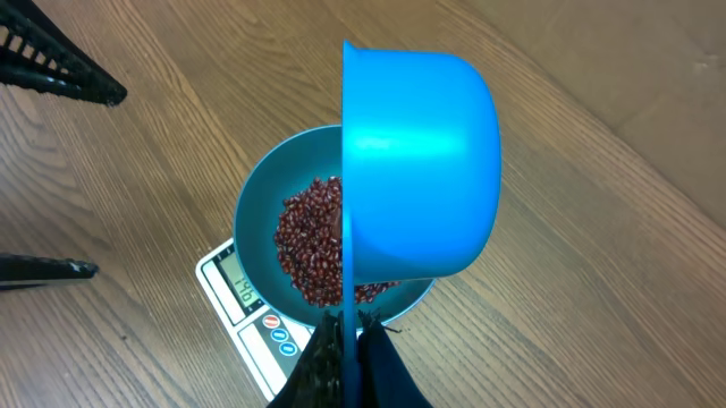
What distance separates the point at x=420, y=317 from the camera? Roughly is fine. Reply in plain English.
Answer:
That's 36 cm.
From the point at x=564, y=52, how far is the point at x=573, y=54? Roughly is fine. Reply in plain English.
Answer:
Estimated: 1 cm.
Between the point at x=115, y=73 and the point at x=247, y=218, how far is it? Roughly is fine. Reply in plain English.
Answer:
Straight line: 31 cm.
